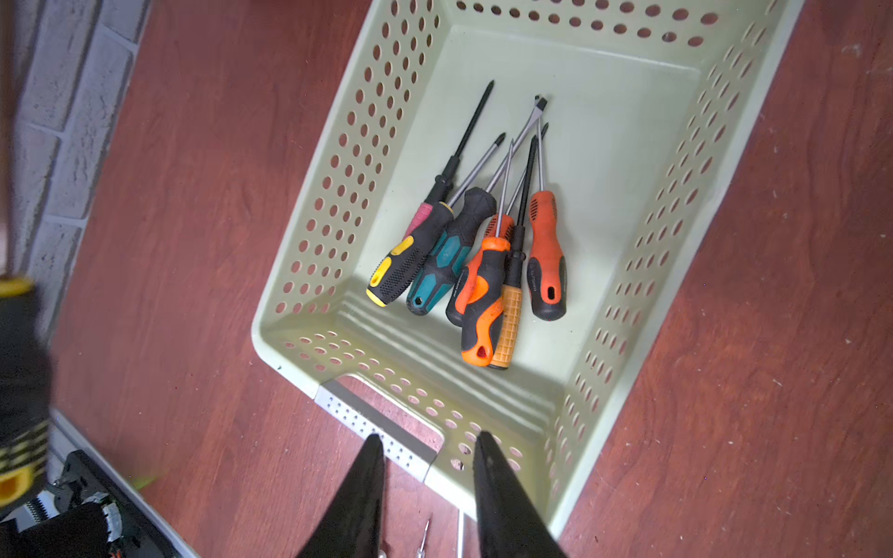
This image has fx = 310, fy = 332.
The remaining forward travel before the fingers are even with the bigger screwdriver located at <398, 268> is 0.138 m.
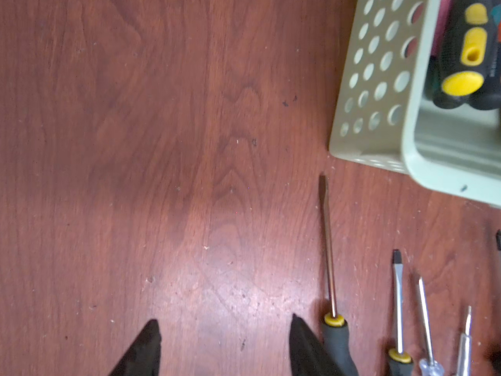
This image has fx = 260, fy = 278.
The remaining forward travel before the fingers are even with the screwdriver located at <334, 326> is 0.062 m.
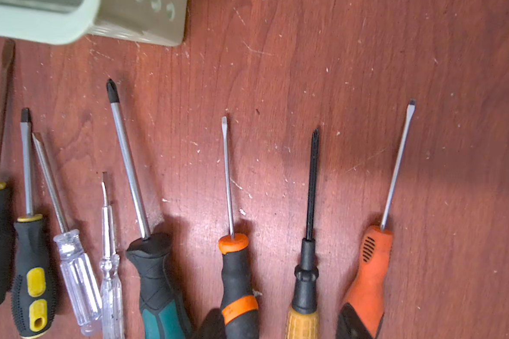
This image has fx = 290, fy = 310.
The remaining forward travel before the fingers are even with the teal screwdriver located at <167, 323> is 0.062 m.
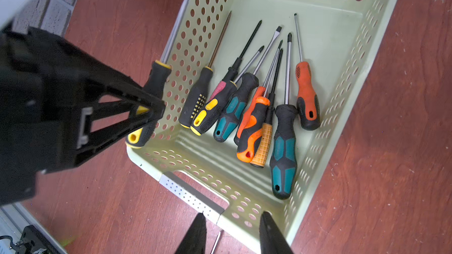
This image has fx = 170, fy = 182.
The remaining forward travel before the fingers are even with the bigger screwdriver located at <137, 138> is 0.092 m.
